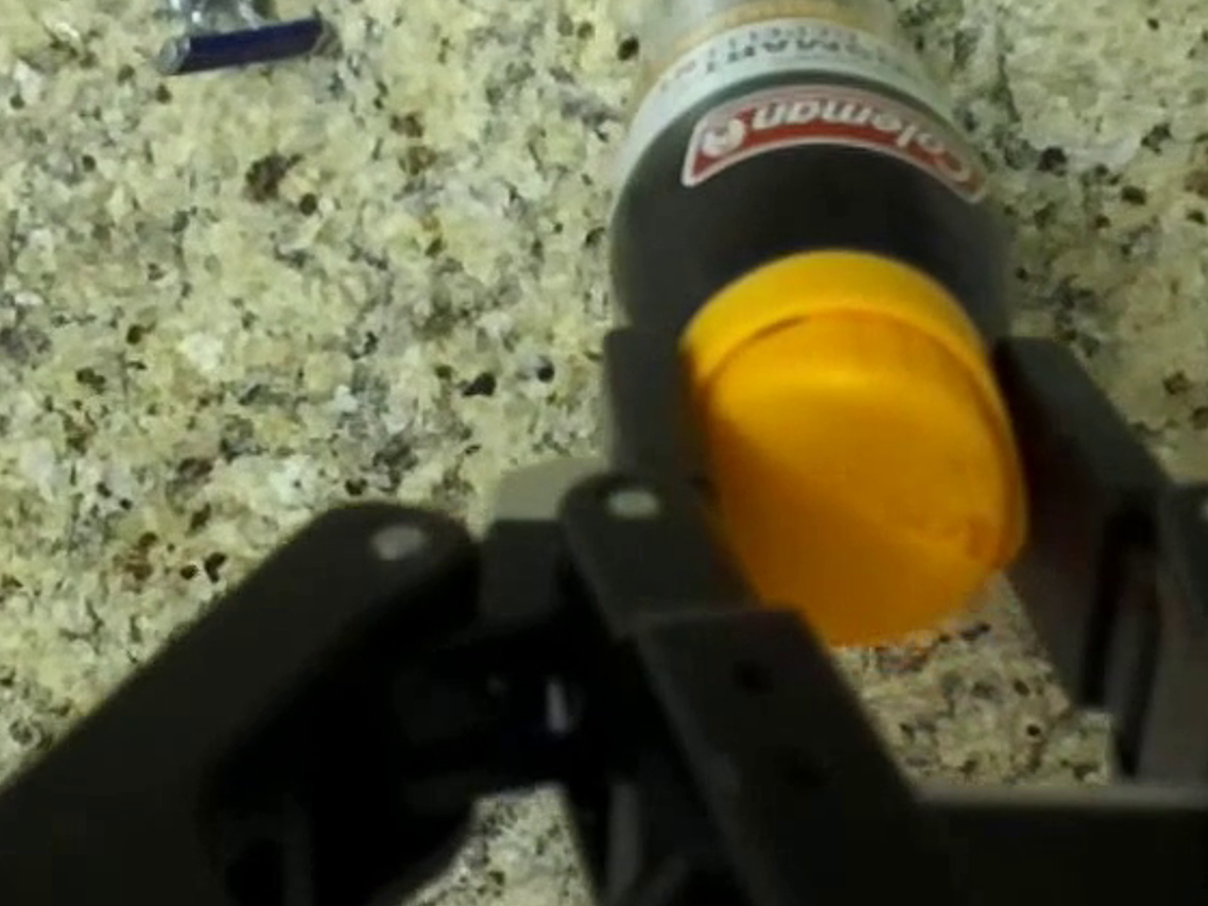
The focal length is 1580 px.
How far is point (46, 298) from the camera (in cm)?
36.2
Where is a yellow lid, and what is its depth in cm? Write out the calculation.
Location: (872, 501)
Edges: (809, 254), (902, 635)
Span in the image = sqrt((902 - 809)^2 + (635 - 254)^2) = 392 px
True span ≈ 3.8 cm
Distance from the camera = focal length * true span / span in the image = 1580 * 3.8 / 392 = 15.3 cm
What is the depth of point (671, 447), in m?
0.138
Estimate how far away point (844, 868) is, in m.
0.079
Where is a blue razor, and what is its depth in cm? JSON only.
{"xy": [229, 37], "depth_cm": 31.6}
